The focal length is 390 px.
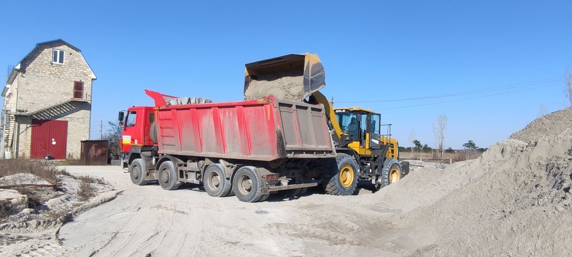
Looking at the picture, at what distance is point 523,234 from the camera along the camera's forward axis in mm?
4562

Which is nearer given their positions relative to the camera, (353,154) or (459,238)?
(459,238)

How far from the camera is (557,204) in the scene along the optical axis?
4793mm

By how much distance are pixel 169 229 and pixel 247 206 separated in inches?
109

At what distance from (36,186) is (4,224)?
11.2 feet

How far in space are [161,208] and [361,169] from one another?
7268 mm

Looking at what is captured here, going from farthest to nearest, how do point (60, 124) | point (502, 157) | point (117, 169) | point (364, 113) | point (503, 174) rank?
point (60, 124) > point (117, 169) > point (364, 113) > point (502, 157) > point (503, 174)

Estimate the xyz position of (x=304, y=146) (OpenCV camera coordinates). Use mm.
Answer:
(468, 461, 10125)

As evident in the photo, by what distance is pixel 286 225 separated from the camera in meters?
7.06

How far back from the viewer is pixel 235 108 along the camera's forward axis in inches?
415

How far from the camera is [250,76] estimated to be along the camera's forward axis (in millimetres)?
12250

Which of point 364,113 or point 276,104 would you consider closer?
point 276,104

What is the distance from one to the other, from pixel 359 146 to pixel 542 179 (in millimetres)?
7692

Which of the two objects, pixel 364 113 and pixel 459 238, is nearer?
pixel 459 238

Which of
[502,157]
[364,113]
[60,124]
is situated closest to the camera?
[502,157]

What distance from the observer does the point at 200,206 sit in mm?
9328

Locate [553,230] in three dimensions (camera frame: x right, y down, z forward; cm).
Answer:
(296, 113, 436)

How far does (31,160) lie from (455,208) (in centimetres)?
1600

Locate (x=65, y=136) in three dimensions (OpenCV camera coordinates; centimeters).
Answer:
(-1788, 62, 3198)

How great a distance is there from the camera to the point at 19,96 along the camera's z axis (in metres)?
30.1

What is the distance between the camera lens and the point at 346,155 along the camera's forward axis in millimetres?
11984

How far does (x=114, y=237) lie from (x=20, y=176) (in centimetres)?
607

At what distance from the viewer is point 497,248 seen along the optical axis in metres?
4.62
